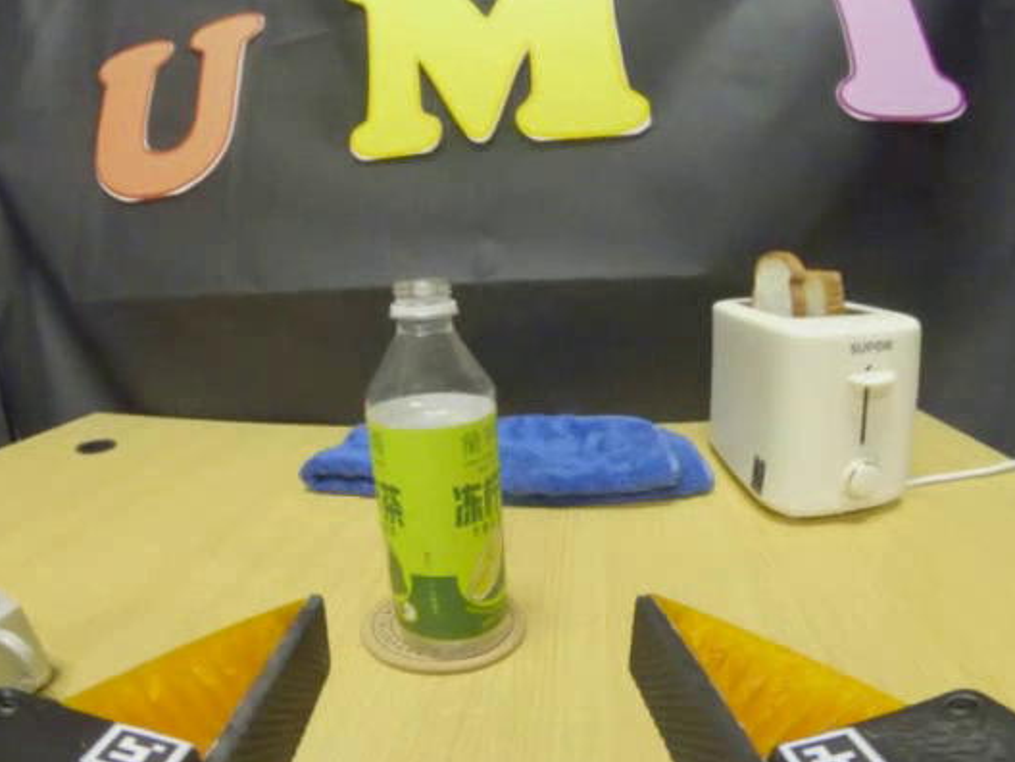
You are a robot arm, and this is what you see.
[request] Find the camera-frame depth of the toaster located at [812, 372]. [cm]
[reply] 38.1 cm
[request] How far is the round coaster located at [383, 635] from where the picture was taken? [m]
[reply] 0.306 m
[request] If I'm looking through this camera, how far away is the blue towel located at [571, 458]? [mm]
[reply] 511 mm
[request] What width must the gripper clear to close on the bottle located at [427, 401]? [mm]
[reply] 57 mm
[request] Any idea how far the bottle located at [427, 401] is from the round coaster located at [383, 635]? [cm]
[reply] 16.9 cm
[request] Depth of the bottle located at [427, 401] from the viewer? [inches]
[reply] 10.4 in
